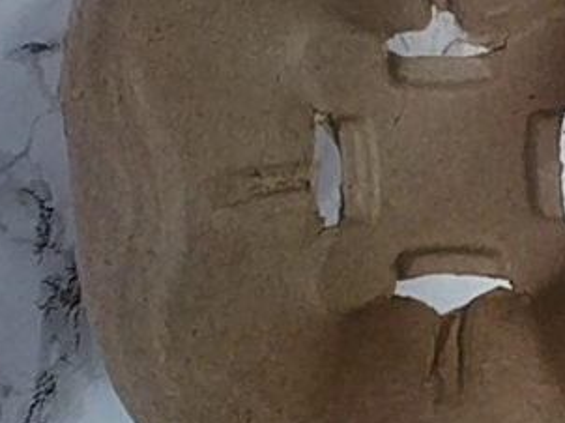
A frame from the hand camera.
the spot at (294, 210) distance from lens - 11.5 centimeters
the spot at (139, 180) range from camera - 9.0 centimeters
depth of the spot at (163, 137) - 9.0 centimeters
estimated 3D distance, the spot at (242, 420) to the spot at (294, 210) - 3.9 centimeters
